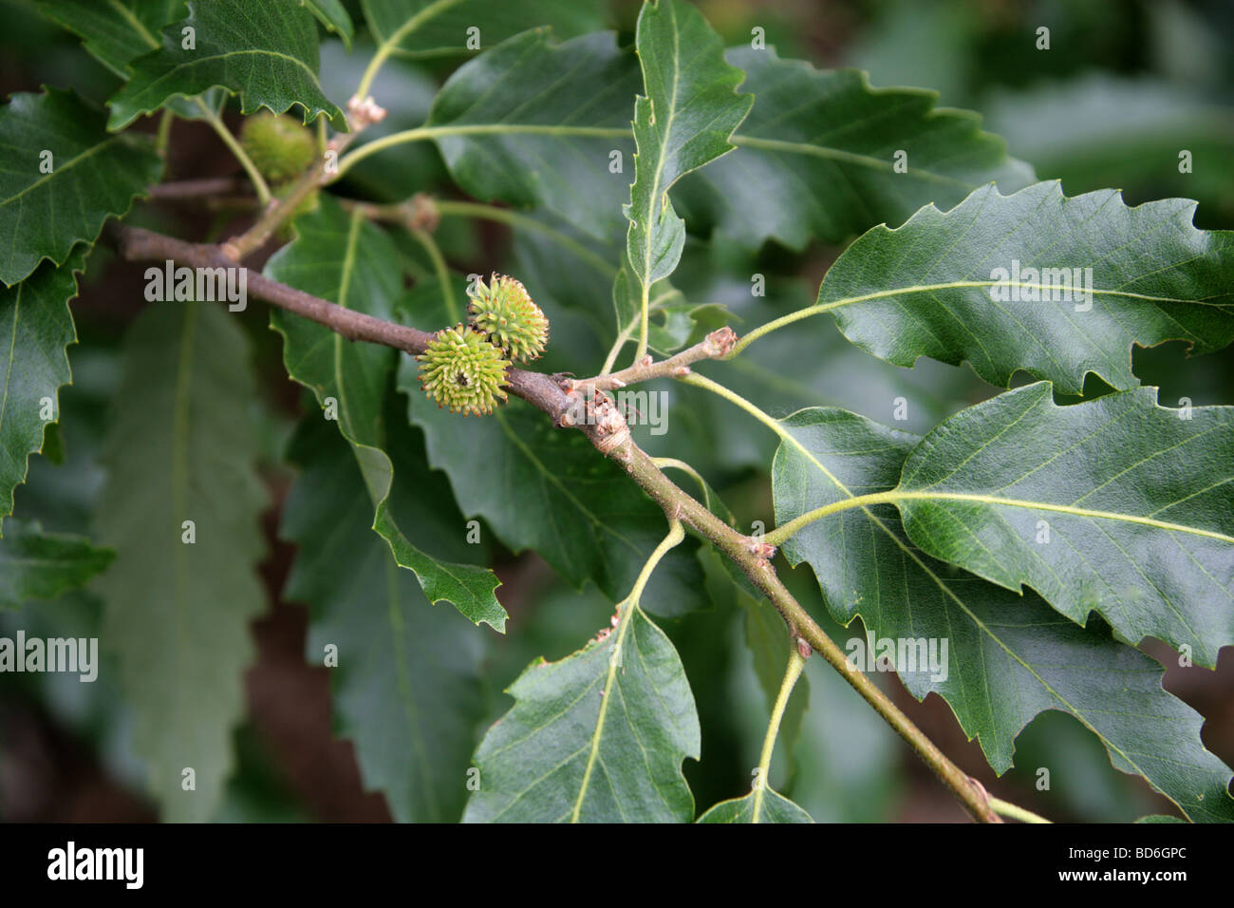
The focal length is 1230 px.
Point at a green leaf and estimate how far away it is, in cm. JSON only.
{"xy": [169, 574], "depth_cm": 33.0}
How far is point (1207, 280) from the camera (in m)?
0.216
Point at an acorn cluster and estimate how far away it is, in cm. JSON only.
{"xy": [482, 348], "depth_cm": 22.2}
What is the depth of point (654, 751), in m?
0.218
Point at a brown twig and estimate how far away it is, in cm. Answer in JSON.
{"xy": [605, 443], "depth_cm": 21.9}
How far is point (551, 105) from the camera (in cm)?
27.3
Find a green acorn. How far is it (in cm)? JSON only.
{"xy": [463, 370], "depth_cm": 22.1}
